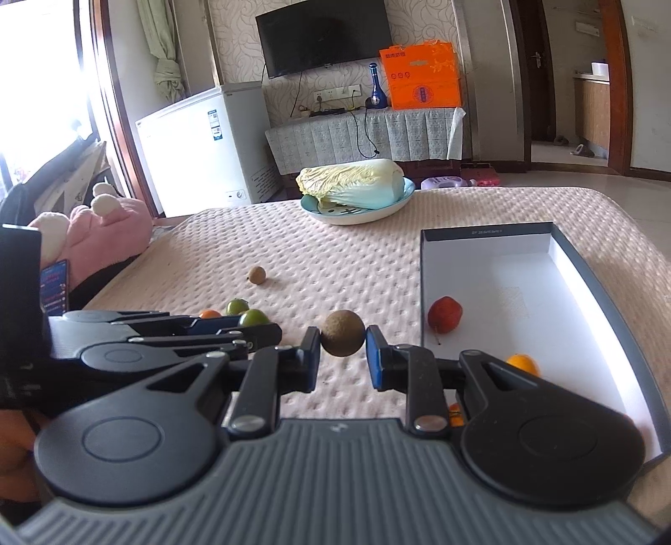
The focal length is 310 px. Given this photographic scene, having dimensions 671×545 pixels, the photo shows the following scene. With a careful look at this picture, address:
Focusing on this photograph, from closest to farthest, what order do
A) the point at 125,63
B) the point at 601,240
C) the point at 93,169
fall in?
the point at 601,240, the point at 93,169, the point at 125,63

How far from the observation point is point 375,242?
1.445 feet

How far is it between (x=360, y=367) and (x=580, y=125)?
3643 millimetres

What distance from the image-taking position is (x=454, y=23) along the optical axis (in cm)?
152.6

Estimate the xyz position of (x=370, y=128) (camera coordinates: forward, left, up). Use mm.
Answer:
(1688, -175, 749)

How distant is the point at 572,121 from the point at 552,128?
0.29 metres

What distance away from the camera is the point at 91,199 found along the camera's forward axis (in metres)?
1.02

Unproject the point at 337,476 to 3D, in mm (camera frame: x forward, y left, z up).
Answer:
(42, 0, -36)

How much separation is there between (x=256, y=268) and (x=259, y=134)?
73.03 inches

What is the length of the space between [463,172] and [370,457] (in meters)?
2.01

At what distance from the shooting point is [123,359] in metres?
0.11

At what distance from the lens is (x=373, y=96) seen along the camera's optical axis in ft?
5.93

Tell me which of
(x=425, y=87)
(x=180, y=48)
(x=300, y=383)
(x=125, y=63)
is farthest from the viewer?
(x=180, y=48)

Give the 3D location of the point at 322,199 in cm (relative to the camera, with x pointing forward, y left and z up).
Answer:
(55.3, 3.2, 10.5)

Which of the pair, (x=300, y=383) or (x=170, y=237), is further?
(x=170, y=237)

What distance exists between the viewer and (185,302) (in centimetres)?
39.1

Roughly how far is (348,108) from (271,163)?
0.67 metres

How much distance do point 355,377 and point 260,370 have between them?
0.18 metres

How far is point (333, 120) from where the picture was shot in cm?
172.7

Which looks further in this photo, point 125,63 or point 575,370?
point 125,63

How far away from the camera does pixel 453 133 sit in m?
1.56

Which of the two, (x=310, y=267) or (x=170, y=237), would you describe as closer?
(x=310, y=267)

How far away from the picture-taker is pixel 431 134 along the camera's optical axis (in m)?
1.61
